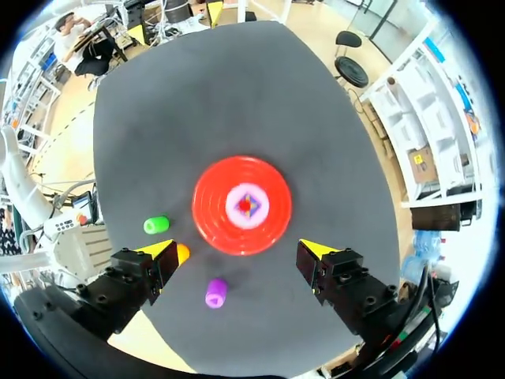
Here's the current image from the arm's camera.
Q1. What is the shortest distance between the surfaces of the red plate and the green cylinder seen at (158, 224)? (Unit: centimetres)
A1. 5.2 cm.

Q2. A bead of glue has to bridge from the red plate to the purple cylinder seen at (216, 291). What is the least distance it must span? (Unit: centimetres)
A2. 6.0 cm.

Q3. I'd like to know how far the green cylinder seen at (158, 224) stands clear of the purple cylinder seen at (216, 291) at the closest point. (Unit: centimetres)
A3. 12.3 cm.

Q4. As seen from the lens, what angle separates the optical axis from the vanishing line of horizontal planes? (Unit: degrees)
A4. 83 deg.

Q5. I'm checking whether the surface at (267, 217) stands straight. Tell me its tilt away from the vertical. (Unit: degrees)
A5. 87 deg.

